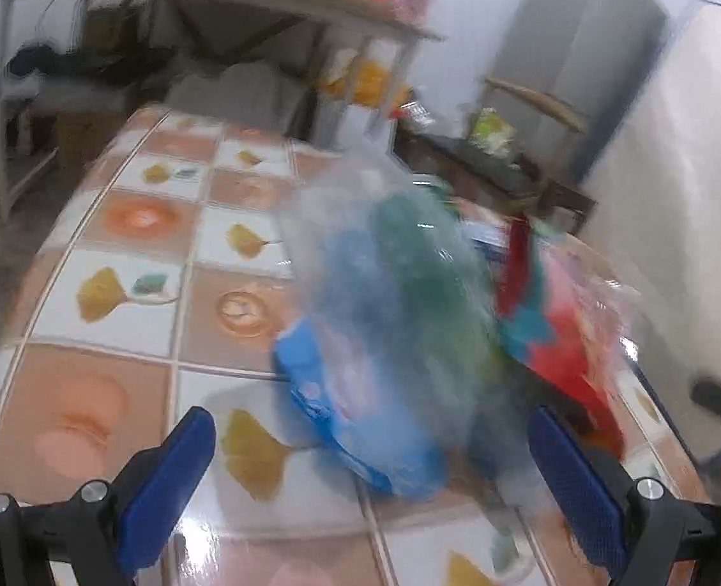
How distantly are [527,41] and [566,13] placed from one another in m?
0.312

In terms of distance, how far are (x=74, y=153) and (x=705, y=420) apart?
2370 millimetres

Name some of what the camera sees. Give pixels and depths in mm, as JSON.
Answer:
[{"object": "blue wrapper", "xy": [365, 437], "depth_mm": 218}]

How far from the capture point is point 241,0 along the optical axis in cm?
67.5

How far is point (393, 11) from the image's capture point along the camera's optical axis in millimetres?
827

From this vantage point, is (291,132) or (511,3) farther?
(511,3)

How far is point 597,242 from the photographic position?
1.667m

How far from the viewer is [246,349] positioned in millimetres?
242

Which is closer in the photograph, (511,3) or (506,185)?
(506,185)

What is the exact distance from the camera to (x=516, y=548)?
7.33 inches

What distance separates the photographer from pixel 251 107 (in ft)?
4.265

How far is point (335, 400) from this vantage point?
229 millimetres

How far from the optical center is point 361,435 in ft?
0.716

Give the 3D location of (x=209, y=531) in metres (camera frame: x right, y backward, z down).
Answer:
(-0.069, -0.144, 0.106)

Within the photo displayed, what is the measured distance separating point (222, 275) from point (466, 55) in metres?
2.333

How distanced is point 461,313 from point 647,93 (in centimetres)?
212.6

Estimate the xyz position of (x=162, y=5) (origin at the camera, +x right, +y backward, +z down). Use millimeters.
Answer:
(-968, -1348, -1391)
